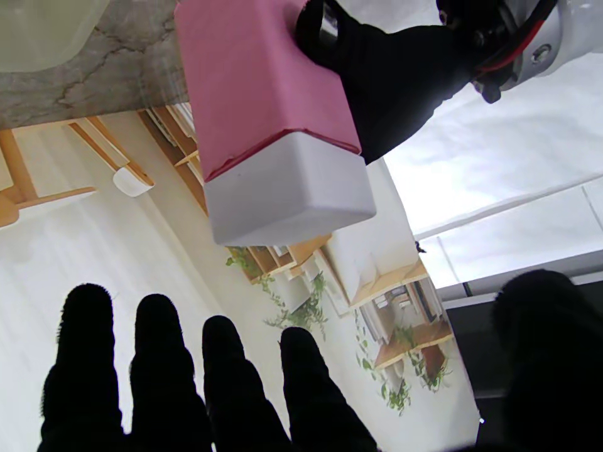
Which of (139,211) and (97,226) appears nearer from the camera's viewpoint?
(97,226)

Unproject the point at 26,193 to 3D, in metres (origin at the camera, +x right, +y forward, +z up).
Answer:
(-0.333, 0.380, 0.039)

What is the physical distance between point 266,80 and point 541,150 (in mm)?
1737

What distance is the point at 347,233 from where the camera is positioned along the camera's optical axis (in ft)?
2.538

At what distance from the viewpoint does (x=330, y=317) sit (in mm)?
620

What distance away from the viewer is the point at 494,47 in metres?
0.214

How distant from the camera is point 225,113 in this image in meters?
0.152

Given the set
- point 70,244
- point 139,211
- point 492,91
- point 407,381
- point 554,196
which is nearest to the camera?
point 492,91

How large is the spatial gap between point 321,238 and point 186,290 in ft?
1.012

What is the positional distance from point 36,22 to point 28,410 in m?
0.349

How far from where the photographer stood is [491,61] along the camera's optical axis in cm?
21.7

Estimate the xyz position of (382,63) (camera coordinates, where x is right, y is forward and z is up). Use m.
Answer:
(0.042, 0.188, 0.086)

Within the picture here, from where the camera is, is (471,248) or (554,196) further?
(471,248)

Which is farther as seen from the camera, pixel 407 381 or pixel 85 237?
pixel 407 381

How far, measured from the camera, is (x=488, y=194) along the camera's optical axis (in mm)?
1666

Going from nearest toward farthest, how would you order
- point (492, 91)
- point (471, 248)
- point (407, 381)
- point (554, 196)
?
point (492, 91) → point (407, 381) → point (554, 196) → point (471, 248)

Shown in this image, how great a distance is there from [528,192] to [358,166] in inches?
68.36

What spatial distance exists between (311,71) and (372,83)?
0.045 meters

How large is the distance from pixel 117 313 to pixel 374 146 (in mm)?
350

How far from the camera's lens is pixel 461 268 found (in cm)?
183.3

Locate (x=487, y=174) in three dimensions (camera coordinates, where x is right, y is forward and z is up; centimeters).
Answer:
(82.6, 163.6, 23.2)

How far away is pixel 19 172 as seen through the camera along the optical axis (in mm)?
385

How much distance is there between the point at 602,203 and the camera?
4.991 ft
